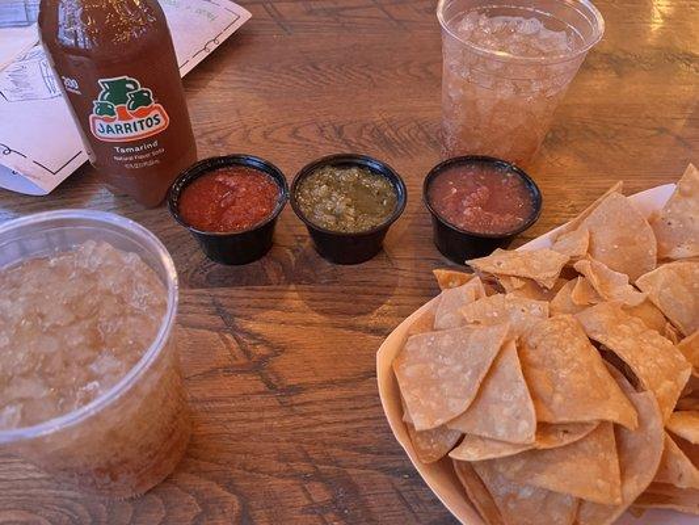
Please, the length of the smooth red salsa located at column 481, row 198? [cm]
around 5.9 cm
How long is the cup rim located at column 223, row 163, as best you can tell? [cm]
Probably 6.7 cm.
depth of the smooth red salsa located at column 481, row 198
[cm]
I'd say 55.5 cm.
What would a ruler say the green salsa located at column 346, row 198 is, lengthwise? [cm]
Approximately 5.6 cm.
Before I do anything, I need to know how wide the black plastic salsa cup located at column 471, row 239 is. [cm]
That'd be about 6.3 cm.
